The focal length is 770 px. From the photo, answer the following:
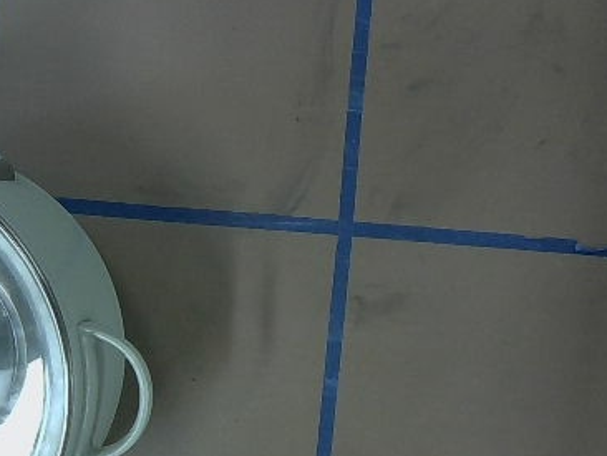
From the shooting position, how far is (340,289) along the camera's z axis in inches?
19.82

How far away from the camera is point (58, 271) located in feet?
1.28

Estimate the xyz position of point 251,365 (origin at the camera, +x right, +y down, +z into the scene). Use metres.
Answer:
(-0.035, 0.091, 0.504)

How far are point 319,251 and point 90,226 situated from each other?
0.15 metres

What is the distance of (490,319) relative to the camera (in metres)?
0.51

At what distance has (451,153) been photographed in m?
0.50

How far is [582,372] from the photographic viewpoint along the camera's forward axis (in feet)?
1.66

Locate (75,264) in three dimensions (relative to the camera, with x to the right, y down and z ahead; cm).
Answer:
(-12.5, 2.0, 41.7)

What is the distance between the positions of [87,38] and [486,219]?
283mm

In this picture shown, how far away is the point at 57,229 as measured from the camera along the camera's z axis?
42.5 cm

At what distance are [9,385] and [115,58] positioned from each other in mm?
214

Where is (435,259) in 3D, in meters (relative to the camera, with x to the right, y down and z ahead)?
(0.086, 0.021, 0.504)

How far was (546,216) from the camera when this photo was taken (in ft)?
1.65

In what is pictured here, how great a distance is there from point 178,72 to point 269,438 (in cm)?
24.8

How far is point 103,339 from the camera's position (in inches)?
15.26

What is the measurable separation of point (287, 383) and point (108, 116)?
0.21 metres

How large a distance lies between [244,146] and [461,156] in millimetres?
141

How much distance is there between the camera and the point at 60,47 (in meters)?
0.50
